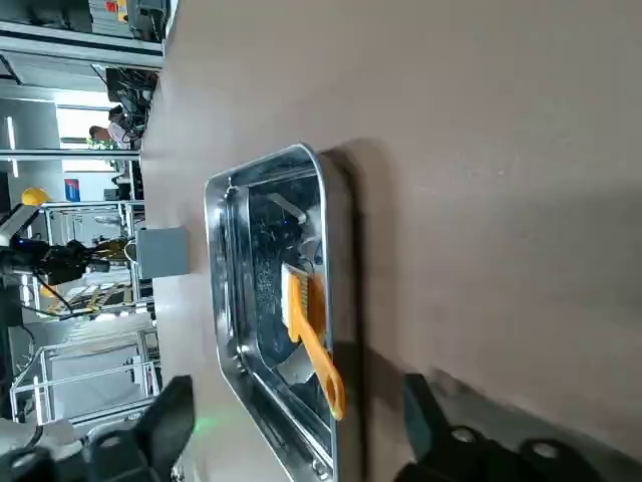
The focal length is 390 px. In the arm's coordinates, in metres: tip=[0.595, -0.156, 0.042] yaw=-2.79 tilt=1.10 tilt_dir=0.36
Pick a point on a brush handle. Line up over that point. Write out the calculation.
Brush handle: pixel (318, 350)
Spot straight below the gripper: (392, 356)
Offset right in the image ~ -0.028 m
Offset up in the image ~ -0.003 m
Image right, in the arm's axes = (cos(yaw), sin(yaw)) = (cos(-2.79), sin(-2.79)) = (-0.939, -0.344)
Image up, in the arm's axes = (-sin(yaw), cos(yaw)) = (0.344, -0.939)
Move = offset right * image right + offset up * image up = -0.028 * (-0.939, -0.344) + (-0.003) * (0.344, -0.939) = (0.025, 0.012) m
Target = tip + move = (0.595, -0.156) + (0.025, 0.012) = (0.620, -0.144) m
Distance to move = sqrt(0.025**2 + 0.012**2) = 0.028 m
Already lined up (within 0.02 m)? 0.028 >= 0.02, so no
